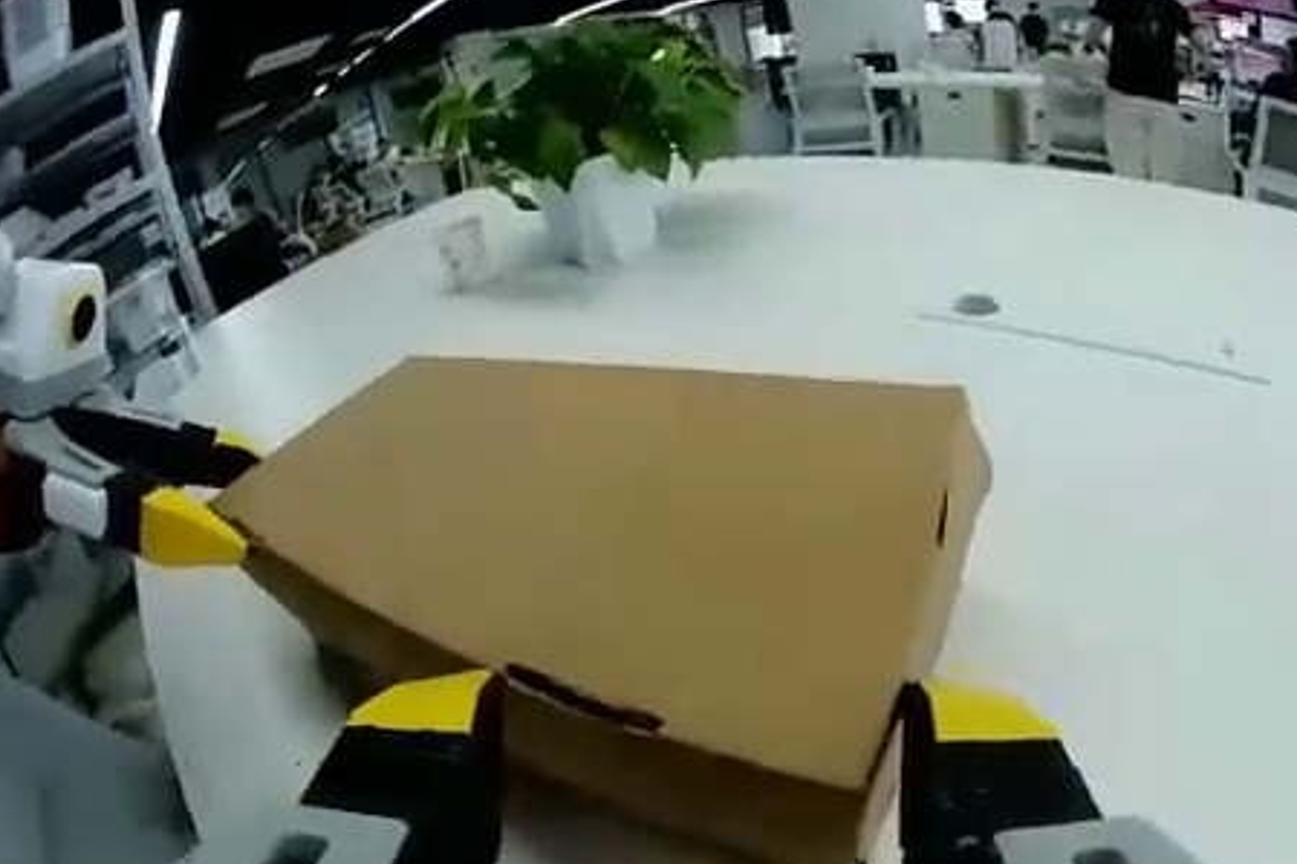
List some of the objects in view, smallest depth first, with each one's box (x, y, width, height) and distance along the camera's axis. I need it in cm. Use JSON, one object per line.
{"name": "green potted plant", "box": [422, 20, 320, 246], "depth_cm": 60.1}
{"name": "small white cup", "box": [436, 217, 52, 75], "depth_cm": 74.1}
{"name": "white office chair", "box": [1031, 55, 78, 115], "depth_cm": 231.3}
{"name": "white office chair", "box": [789, 64, 98, 92], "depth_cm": 300.3}
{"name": "white office chair", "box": [979, 17, 41, 52], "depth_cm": 406.9}

